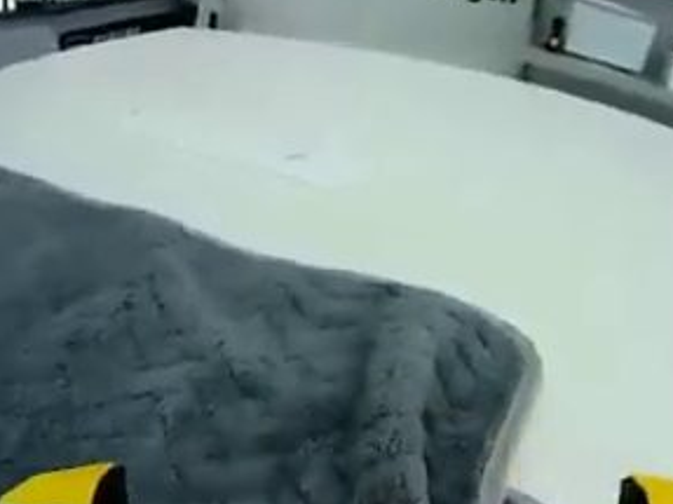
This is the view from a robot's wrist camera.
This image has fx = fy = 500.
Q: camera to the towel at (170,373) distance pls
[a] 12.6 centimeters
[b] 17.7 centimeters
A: [b] 17.7 centimeters
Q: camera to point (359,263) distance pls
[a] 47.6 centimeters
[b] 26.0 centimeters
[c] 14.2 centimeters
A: [b] 26.0 centimeters
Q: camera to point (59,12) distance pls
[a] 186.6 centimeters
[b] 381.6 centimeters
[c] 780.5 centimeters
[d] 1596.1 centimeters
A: [a] 186.6 centimeters
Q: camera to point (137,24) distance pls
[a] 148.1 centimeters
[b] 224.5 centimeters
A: [b] 224.5 centimeters
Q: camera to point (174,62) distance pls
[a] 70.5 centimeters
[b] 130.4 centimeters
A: [a] 70.5 centimeters
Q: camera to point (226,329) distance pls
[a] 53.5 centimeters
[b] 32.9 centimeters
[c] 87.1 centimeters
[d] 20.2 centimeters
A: [d] 20.2 centimeters
